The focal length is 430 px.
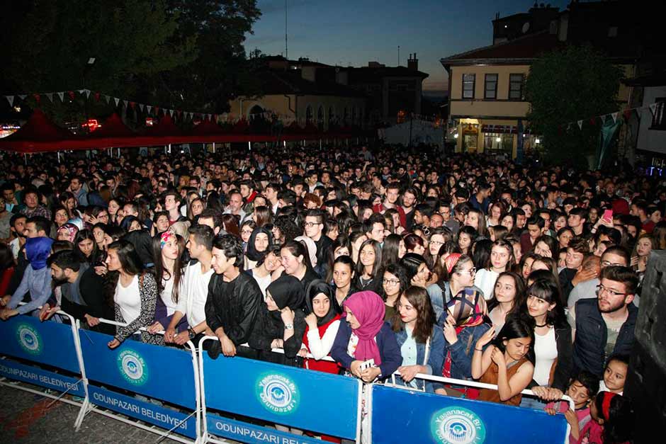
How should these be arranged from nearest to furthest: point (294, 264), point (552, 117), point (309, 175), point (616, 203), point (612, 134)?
point (294, 264)
point (616, 203)
point (309, 175)
point (612, 134)
point (552, 117)

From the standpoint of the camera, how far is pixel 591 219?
26.0 ft

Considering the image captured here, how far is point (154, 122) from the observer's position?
1196 inches

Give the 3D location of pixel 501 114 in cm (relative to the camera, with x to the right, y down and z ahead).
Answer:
(1278, -818, 3288)

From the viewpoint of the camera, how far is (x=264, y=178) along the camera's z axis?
12.6 metres

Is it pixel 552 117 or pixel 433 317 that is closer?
pixel 433 317

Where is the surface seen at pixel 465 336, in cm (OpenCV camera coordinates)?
(120, 103, 392)

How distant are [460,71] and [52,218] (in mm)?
31974

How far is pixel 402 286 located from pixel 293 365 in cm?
134

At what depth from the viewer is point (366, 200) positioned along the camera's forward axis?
9188 mm

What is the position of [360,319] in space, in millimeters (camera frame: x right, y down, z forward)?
(232, 830, 3676)

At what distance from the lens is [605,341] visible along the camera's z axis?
3947 millimetres

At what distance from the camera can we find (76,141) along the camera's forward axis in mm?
14539

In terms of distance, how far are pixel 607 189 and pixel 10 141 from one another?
17831mm

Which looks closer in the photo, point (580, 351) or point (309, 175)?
point (580, 351)

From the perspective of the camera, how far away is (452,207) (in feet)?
32.7

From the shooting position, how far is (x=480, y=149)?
114ft

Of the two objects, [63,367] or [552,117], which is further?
[552,117]

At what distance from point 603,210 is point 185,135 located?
17.2 meters

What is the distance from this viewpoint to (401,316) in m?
3.95

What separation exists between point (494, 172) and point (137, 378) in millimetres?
14214

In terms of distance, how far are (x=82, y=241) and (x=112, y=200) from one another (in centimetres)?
247

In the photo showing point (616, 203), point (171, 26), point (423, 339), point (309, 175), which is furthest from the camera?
point (171, 26)
